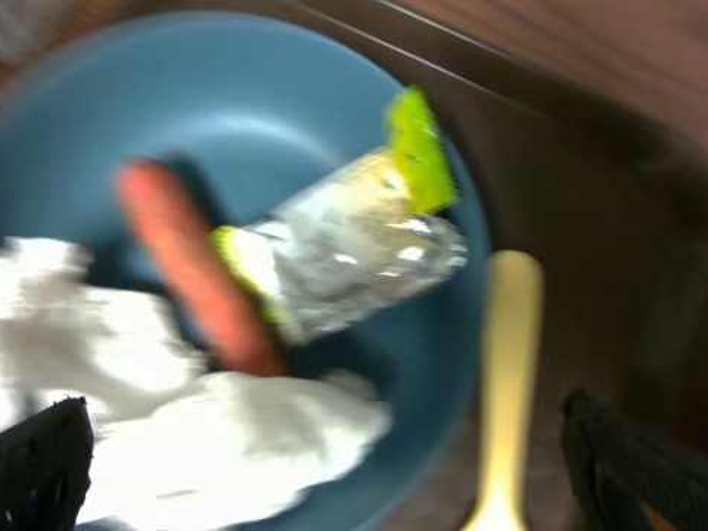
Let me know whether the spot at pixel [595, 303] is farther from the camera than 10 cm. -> yes
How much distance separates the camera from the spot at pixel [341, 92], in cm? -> ~19.0 cm
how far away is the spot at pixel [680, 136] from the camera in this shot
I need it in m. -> ~0.244 m
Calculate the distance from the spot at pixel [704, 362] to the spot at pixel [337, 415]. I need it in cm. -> ~16.5 cm
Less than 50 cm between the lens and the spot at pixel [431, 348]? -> yes
